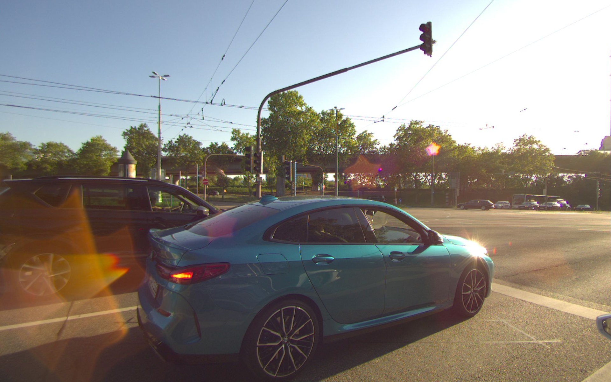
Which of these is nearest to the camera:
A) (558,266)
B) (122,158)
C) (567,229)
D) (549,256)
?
(558,266)

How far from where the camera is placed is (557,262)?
7.04 metres

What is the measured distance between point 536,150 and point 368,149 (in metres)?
42.0

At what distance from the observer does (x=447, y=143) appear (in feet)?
223

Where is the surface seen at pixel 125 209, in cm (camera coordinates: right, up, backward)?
(-283, -24, -487)

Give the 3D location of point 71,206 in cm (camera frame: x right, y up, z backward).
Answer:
(-334, -18, -444)

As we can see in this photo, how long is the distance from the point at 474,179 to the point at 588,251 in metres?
64.6

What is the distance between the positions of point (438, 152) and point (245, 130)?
4064cm

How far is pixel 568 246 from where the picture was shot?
936 cm

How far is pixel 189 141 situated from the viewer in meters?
74.7

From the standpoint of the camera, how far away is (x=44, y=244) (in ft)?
14.0

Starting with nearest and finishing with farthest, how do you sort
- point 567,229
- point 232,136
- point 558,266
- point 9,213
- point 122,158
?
point 9,213 → point 558,266 → point 567,229 → point 122,158 → point 232,136

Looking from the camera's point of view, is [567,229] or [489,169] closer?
[567,229]

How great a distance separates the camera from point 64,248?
4433mm

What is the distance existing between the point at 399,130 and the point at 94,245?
74.6 m

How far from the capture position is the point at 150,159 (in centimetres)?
7588

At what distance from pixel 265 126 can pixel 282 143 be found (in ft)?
14.7

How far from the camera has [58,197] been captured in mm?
4412

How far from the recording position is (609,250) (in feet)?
28.6

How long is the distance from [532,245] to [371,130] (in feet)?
231

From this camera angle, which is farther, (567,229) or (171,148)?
(171,148)

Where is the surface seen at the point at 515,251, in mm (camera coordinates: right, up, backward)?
(5483, -1483, -8289)

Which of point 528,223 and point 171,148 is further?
point 171,148
